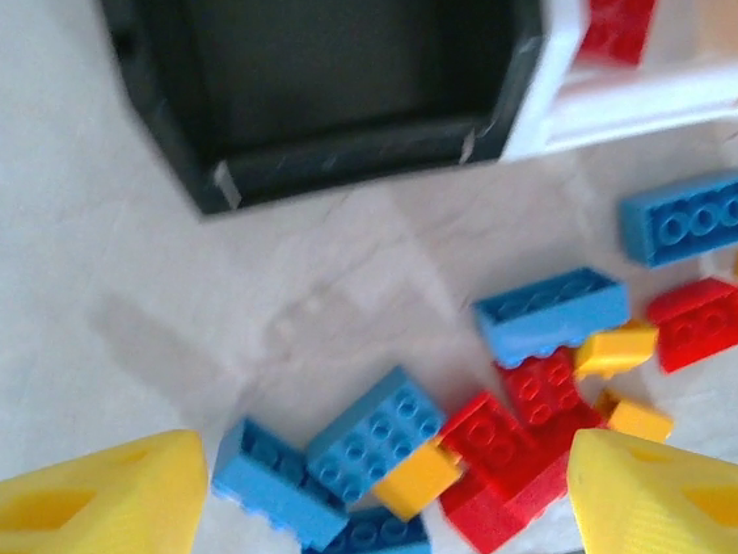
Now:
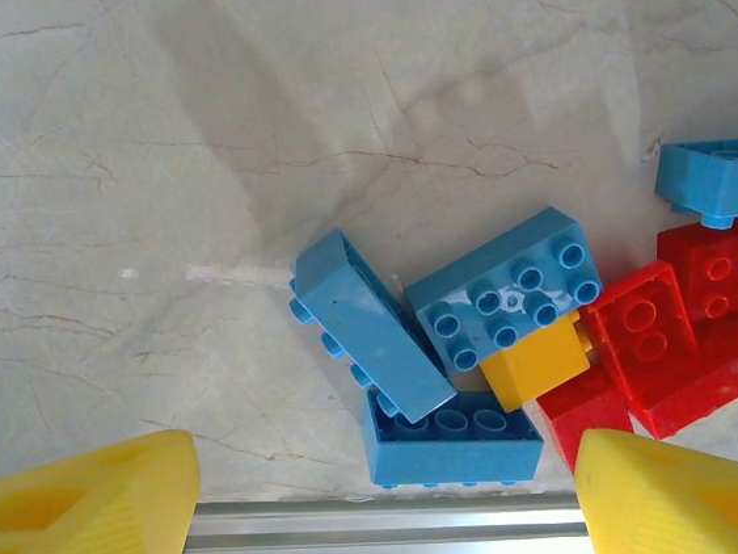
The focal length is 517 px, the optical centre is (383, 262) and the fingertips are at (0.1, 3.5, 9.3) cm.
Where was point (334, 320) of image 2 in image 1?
[247, 490]
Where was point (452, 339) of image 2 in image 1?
[341, 479]
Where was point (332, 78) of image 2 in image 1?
[212, 322]
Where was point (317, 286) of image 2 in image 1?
[230, 466]
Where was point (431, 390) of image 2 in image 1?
[329, 523]
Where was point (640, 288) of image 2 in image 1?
[475, 414]
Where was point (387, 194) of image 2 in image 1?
[272, 385]
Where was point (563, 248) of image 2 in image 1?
[401, 402]
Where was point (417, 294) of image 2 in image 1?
[312, 449]
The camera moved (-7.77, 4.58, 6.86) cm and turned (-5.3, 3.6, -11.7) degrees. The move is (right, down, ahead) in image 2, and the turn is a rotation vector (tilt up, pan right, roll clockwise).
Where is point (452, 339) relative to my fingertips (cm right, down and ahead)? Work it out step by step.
In image 1: (341, 479)
Lens distortion: small
Corrected for the turn = (341, 479) rotated by (5.3, -3.6, 11.7) degrees = (273, 411)
Shift in x = 273 - 452 = -179 px
Pixels from centre = 273 - 383 = -110 px
Depth = (focal length * move right - pixels from centre * move ahead) / shift = (517 * (-7.77) - (-110) * 6.86) / (-179) = (-4017.09 - (-754.6)) / (-179) = -3262.49 / (-179) = 18.2 cm
Right of the camera = (x - centre x) * depth / focal length = (452 - 383) * 18.2 / 517 = 2.4 cm
Down from the camera = (y - centre y) * depth / focal length = (339 - 262) * 18.2 / 517 = 2.7 cm
From the fingertips = (right, down, depth) - fingertips = (2.4, 2.7, 18.2) - (0.1, 3.5, 9.3) = (2.3, -0.8, 8.9) cm
Would the fingertips close on that exact spot? no
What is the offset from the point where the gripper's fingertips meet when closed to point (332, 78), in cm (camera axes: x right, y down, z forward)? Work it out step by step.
In image 1: (212, 322)
Lens distortion: small
Corrected for the turn = (212, 322) rotated by (5.3, -3.6, 11.7) degrees = (172, 235)
Shift in x = 172 - 332 = -160 px
Pixels from centre = 172 - 383 = -211 px
Depth = (focal length * move right - pixels from centre * move ahead) / shift = (517 * (-7.77) - (-211) * 6.86) / (-160) = (-4017.09 - (-1447.46)) / (-160) = -2569.63 / (-160) = 16.1 cm
Right of the camera = (x - centre x) * depth / focal length = (332 - 383) * 16.1 / 517 = -1.6 cm
Down from the camera = (y - centre y) * depth / focal length = (78 - 262) * 16.1 / 517 = -5.7 cm
From the fingertips = (right, down, depth) - fingertips = (-1.6, -5.7, 16.1) - (0.1, 3.5, 9.3) = (-1.7, -9.2, 6.8) cm
Would the fingertips close on that exact spot? no
